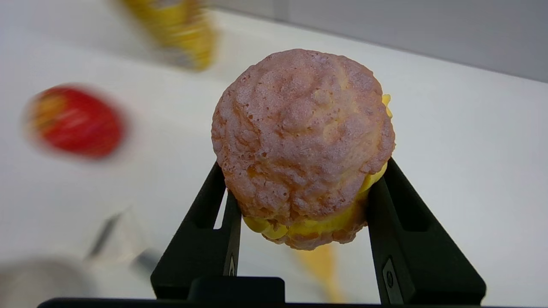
> Give me the depth of the point at (x=99, y=283).
0.308 metres
> Estimate how far from the lens the point at (x=134, y=46) is.
0.377 metres
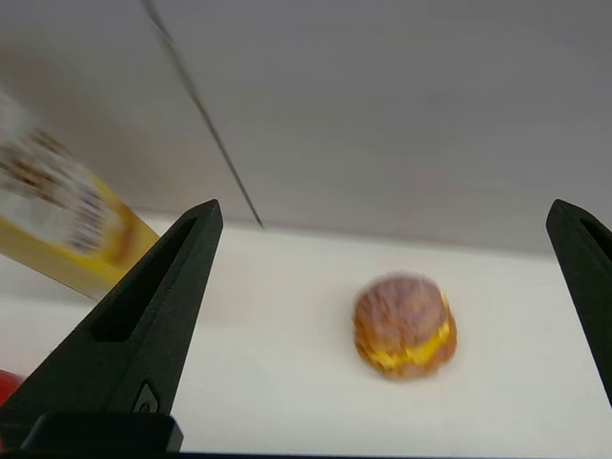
> Give me the depth of the point at (x=481, y=382).
0.321 metres
> Estimate how far from the lens the point at (x=306, y=276) is.
0.380 metres
